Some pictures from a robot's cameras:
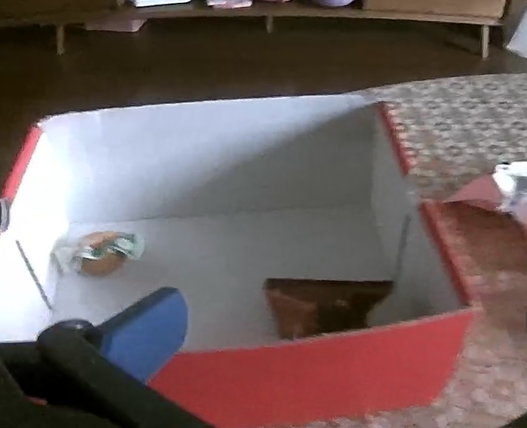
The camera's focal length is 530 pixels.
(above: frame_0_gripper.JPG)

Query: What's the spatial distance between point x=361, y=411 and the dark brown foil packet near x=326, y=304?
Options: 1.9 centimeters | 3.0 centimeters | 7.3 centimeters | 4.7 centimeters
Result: 7.3 centimeters
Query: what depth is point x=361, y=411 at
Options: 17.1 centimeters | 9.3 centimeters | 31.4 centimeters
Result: 31.4 centimeters
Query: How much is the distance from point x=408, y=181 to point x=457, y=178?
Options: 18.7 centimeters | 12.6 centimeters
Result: 18.7 centimeters
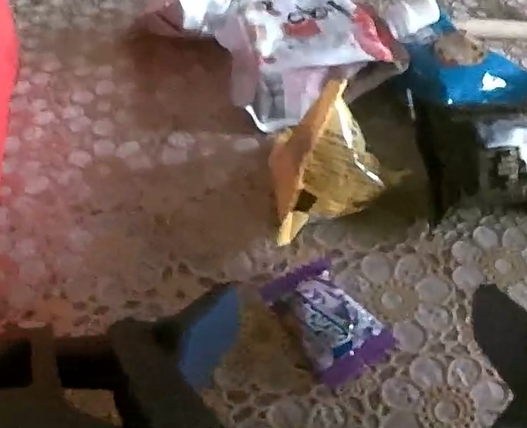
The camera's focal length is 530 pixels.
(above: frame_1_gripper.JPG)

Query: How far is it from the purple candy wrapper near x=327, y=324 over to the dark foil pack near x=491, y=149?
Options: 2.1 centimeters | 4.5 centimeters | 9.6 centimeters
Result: 9.6 centimeters
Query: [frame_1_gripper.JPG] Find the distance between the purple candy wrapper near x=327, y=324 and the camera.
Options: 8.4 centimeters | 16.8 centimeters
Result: 16.8 centimeters
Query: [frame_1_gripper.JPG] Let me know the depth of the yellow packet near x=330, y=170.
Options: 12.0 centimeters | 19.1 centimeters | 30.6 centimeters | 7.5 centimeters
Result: 19.1 centimeters
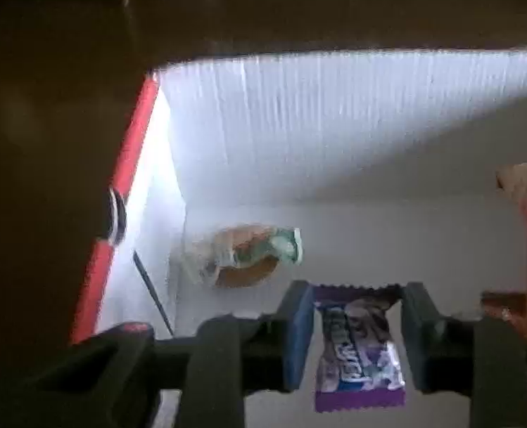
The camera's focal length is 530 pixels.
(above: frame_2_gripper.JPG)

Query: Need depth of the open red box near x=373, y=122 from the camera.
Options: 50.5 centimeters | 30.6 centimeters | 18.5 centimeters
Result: 30.6 centimeters
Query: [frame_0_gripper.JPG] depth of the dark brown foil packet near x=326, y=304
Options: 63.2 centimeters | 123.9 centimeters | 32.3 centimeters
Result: 32.3 centimeters
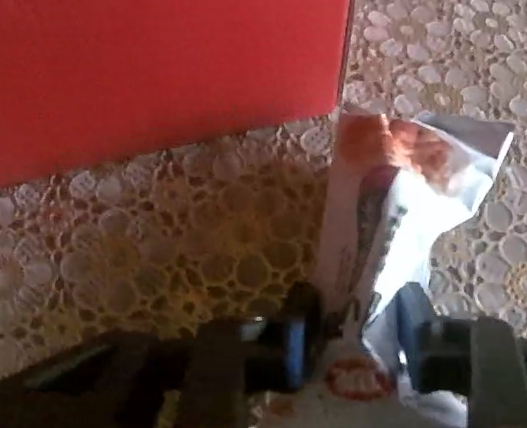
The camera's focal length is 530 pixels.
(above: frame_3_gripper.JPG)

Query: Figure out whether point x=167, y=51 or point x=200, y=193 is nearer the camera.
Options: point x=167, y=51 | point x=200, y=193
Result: point x=167, y=51
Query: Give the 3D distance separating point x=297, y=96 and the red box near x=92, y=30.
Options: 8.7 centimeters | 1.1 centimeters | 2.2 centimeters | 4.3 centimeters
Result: 8.7 centimeters
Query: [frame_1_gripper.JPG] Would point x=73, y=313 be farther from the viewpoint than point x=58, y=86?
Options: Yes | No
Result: No
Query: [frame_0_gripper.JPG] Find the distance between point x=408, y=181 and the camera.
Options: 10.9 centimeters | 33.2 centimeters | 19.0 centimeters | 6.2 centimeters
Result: 33.2 centimeters
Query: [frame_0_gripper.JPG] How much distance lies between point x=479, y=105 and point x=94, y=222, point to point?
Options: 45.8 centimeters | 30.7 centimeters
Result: 45.8 centimeters
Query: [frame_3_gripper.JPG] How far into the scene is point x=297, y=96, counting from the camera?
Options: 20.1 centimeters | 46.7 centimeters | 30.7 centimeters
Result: 20.1 centimeters
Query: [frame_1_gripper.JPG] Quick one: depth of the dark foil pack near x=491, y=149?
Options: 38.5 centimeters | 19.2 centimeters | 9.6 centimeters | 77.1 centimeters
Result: 19.2 centimeters
